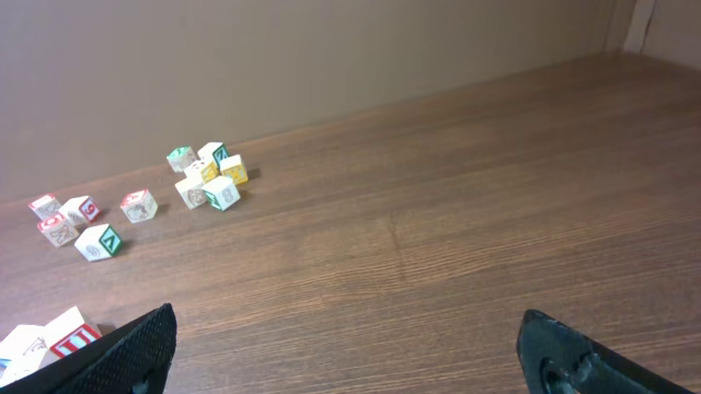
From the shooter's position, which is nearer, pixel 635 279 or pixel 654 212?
pixel 635 279

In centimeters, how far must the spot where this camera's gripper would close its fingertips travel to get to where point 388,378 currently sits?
17.5

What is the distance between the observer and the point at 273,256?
36.4 centimetres

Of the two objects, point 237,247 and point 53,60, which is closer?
point 237,247

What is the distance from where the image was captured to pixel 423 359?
247 mm

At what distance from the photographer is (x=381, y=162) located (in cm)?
46.5

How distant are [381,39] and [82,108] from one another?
481 mm

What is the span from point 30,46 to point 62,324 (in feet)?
1.393

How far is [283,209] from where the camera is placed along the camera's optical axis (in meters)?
0.427

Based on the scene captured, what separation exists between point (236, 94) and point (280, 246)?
31.2cm

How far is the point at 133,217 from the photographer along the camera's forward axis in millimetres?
470

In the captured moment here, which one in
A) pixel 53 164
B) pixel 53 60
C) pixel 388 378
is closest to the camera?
pixel 388 378

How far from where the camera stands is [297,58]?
1.803ft

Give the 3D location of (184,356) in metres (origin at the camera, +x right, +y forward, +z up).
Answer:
(-0.134, 0.291, -0.132)

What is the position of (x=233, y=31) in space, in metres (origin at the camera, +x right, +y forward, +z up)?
(-0.165, 0.516, 0.241)

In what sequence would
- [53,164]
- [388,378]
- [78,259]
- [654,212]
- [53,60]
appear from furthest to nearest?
[53,164] → [53,60] → [78,259] → [654,212] → [388,378]

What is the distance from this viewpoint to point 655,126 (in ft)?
1.325

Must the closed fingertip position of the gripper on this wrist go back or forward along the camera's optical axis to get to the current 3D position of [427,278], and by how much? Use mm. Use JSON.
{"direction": "forward", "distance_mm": 207}

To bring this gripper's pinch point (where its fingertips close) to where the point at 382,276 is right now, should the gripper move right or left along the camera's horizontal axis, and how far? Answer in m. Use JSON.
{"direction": "right", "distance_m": 0.032}

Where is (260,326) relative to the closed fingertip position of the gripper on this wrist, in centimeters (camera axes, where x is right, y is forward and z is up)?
(-7.3, 20.4, -7.5)

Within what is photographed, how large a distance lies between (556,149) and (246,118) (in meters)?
0.458

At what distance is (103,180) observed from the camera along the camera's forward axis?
613 mm

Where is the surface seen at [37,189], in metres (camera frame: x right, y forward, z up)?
(-0.549, 0.624, 0.011)

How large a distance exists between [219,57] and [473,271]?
18.50 inches

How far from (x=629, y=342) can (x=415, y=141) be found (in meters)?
0.324

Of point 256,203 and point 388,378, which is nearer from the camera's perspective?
point 388,378

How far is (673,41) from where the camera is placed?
0.518m
